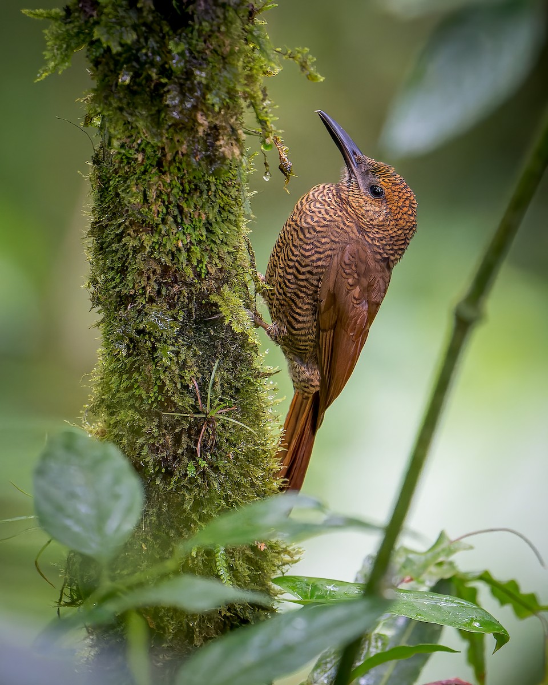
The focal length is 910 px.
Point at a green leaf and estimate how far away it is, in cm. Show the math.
Pixel: (402, 604)
Edge pixels: (274, 579), (507, 633)
Span in the image = sqrt((507 - 274)^2 + (633 - 579)^2) = 239 px
Real span: about 12.7 cm
Distance from the camera = focal length * real span / span in the image = 910 * 12.7 / 239 = 48.4 cm
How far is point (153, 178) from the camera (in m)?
0.526
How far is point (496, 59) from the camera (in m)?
0.438
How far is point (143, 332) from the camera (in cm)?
53.4
